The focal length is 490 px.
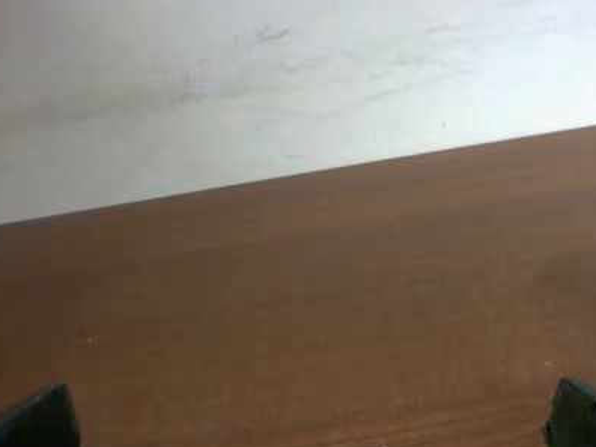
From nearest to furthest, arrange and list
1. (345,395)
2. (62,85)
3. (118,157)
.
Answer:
(345,395) → (62,85) → (118,157)

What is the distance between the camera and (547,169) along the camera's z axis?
1.699 feet

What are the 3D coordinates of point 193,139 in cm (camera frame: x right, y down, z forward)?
(-12.9, -10.4, 61.5)

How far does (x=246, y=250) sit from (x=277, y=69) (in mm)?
222

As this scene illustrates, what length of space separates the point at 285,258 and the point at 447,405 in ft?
0.73

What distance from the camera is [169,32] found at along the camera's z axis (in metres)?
0.56

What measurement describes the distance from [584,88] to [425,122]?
192mm

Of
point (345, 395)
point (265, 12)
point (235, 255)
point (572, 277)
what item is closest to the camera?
point (345, 395)

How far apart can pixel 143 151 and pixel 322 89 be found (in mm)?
237

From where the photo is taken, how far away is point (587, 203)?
0.44 m

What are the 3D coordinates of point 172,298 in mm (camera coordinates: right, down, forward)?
(-113, 68, 446)

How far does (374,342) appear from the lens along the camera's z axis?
345mm

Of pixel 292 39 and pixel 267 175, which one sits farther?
pixel 267 175

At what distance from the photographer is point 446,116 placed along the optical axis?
0.59 m

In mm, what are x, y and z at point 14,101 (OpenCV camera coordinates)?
(-339, -146, 599)

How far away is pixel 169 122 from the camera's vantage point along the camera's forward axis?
605 mm

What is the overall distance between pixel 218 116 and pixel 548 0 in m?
0.40

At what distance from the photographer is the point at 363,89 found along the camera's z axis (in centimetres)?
57.9

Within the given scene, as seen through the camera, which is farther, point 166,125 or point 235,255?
point 166,125

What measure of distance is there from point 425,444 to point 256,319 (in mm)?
172

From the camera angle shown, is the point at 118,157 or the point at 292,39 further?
the point at 118,157

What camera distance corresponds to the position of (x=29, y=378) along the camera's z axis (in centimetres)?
38.7

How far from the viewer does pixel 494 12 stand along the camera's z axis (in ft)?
1.75
